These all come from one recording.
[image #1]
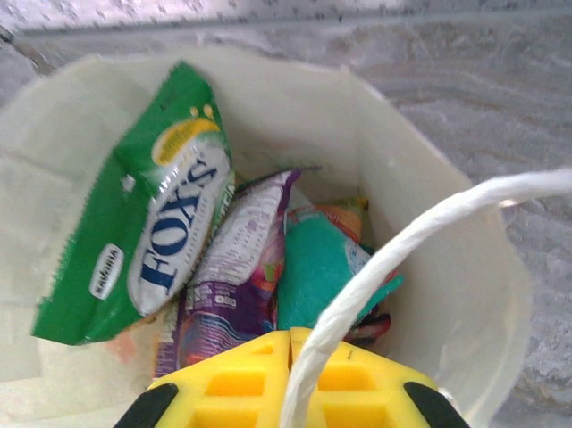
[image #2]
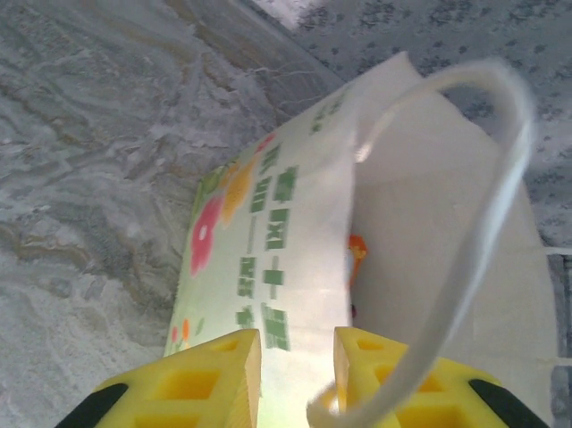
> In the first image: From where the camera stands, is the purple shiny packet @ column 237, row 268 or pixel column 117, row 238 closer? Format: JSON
{"value": "pixel column 117, row 238"}
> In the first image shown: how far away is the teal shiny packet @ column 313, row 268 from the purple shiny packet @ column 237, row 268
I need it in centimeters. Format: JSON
{"value_cm": 5.0}
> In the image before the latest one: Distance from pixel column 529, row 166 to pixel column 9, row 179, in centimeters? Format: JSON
{"value_cm": 41.2}
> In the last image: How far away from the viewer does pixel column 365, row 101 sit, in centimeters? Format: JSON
{"value_cm": 15.7}
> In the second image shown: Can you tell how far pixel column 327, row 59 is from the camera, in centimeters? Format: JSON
{"value_cm": 53.0}
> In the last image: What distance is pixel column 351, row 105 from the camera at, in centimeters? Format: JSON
{"value_cm": 15.7}
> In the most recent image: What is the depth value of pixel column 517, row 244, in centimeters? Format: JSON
{"value_cm": 23.1}
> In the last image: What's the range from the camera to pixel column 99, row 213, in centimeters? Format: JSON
{"value_cm": 32.0}
